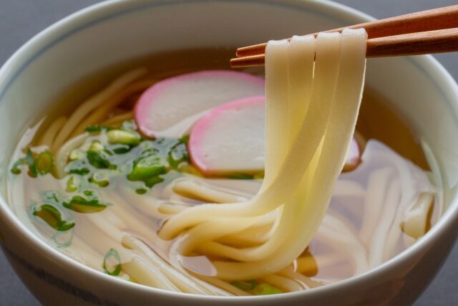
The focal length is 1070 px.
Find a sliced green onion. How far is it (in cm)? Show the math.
Position in the image: (84, 205)
Opposite edges: (62, 203), (106, 207)
Span in the image = sqrt((106 - 62)**2 + (207 - 203)**2) = 44 px
Physical span ~ 1.5 cm
Distance = focal length * physical span / span in the image = 1070 * 1.5 / 44 = 36.5 cm
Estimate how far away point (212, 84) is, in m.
0.41
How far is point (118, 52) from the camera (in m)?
0.41
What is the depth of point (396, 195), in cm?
37.3
